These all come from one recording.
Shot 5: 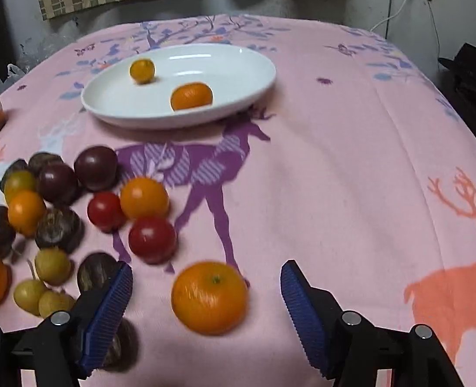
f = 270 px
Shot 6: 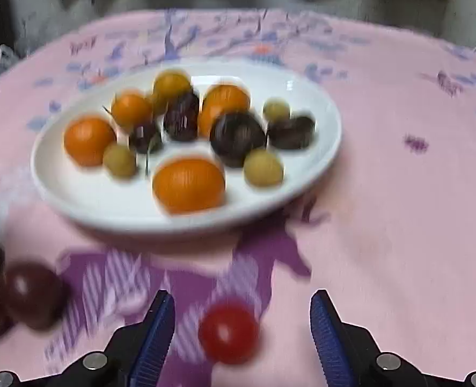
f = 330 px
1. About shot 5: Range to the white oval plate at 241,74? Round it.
35 centimetres.
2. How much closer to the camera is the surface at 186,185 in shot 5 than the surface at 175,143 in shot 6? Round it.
5 centimetres.
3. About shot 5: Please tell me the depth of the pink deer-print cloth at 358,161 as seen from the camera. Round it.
24 centimetres.
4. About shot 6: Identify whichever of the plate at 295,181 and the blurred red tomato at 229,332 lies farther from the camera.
The plate.
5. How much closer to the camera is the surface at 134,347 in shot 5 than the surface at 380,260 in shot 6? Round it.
5 centimetres.
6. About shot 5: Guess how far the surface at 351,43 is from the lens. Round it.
51 centimetres.
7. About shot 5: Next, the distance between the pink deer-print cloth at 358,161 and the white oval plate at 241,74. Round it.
21 centimetres.
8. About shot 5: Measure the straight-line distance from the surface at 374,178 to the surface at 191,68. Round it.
31 centimetres.
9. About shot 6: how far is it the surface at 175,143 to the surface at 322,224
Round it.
14 centimetres.
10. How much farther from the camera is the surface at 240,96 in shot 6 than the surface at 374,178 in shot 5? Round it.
6 centimetres.
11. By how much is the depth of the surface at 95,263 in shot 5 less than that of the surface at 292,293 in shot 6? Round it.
3 centimetres.
